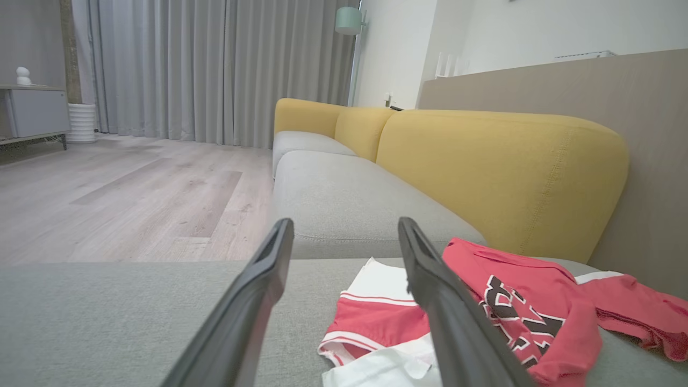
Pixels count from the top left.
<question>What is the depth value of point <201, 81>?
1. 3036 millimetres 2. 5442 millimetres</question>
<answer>1</answer>
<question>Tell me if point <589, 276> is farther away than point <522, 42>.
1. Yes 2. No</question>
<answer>2</answer>
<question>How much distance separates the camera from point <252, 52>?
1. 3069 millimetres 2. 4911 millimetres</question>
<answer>1</answer>
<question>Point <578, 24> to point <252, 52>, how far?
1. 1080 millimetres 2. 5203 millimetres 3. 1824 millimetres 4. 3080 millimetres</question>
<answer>4</answer>
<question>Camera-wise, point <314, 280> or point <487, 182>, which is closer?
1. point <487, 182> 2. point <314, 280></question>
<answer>2</answer>
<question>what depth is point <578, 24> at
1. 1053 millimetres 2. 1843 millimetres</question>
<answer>1</answer>
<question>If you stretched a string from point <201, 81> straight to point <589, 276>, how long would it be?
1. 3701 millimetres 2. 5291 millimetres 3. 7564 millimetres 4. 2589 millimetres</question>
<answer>1</answer>
